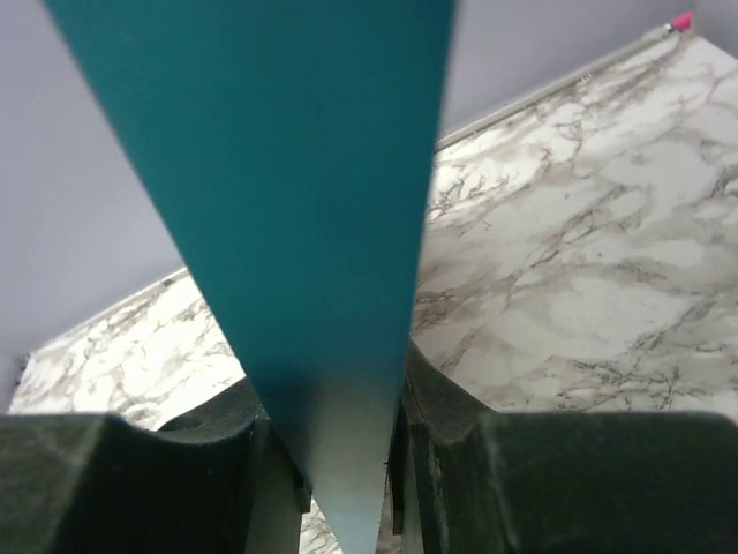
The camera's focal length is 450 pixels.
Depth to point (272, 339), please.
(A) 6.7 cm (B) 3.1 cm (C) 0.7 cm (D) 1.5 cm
(A) 6.7 cm
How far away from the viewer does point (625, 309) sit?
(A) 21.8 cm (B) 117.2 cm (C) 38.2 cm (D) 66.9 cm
(C) 38.2 cm
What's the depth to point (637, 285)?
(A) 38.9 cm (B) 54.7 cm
(A) 38.9 cm
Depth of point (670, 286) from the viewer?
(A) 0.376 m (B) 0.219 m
(A) 0.376 m
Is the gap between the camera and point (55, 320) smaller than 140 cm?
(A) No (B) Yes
(B) Yes
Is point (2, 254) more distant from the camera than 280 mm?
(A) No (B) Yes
(B) Yes
